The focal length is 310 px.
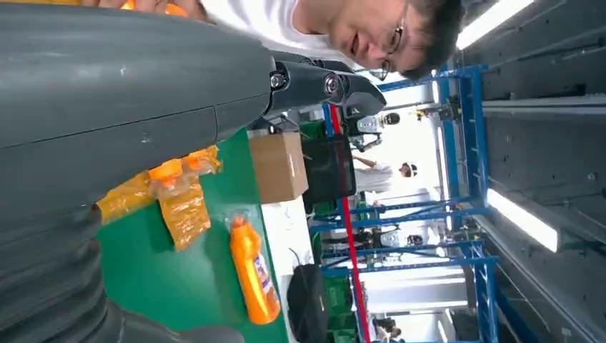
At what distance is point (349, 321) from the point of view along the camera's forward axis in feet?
10.224

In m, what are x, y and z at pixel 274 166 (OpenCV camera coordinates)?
(-0.109, -0.021, 0.976)

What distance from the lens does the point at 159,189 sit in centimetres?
49.2

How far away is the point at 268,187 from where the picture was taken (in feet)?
3.236

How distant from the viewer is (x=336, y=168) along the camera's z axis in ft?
7.341

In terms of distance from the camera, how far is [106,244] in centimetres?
43.3

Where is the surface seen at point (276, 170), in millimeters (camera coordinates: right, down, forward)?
(-102, -9, 977)

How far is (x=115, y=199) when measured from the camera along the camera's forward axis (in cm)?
45.9

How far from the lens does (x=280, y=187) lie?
3.223 ft

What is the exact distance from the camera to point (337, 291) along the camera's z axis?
305.2cm

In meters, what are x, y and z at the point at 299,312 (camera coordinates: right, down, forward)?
(-0.031, 0.509, 1.115)

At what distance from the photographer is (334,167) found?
223.8 centimetres
